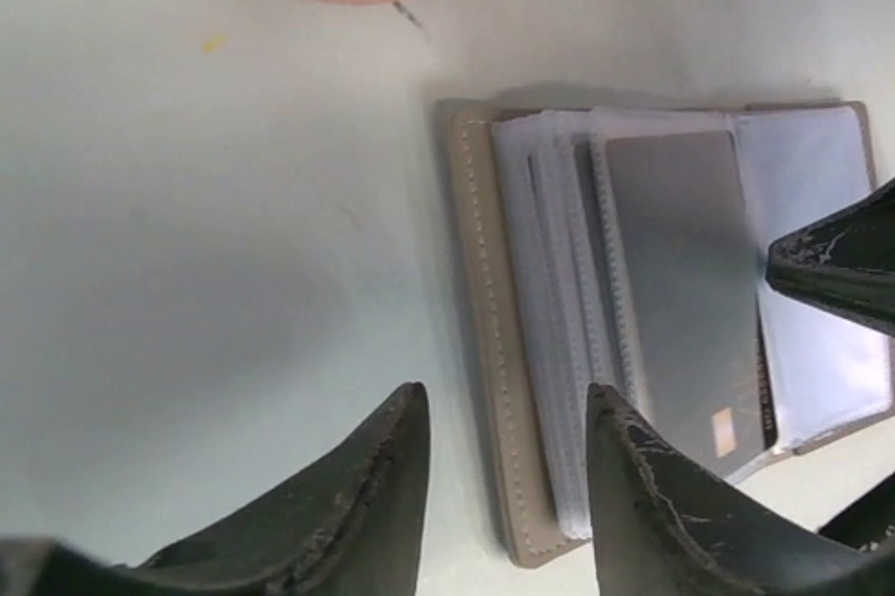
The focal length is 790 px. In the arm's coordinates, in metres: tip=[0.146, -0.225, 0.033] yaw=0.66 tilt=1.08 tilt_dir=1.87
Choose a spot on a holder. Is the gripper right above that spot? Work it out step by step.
Holder: pixel (486, 323)
Where the gripper would land: (435, 399)
Offset right in the picture: about 0.011 m
Offset up in the picture: about 0.017 m
Picture right, in the arm's axes = (cos(yaw), sin(yaw)) = (cos(0.66), sin(0.66)) = (0.790, 0.613)
Picture up, in the arm's axes = (-sin(yaw), cos(yaw)) = (-0.613, 0.790)
Move = offset right * picture right + offset up * picture up = 0.011 * (0.790, 0.613) + 0.017 * (-0.613, 0.790) = (-0.002, 0.020) m
New position = tip + move = (0.146, -0.225) + (-0.002, 0.020) = (0.144, -0.205) m
Distance to move = sqrt((-0.002)^2 + 0.020^2) = 0.02010 m
Lined up (within 0.02 m)? 0.02010 >= 0.02, so no
